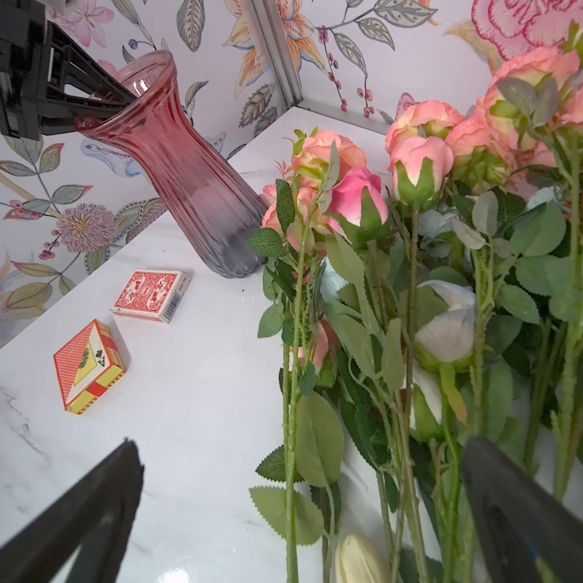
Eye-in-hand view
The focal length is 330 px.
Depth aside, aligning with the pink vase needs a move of 9 cm to the left and 0 cm up.
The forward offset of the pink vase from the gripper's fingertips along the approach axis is 27 cm.
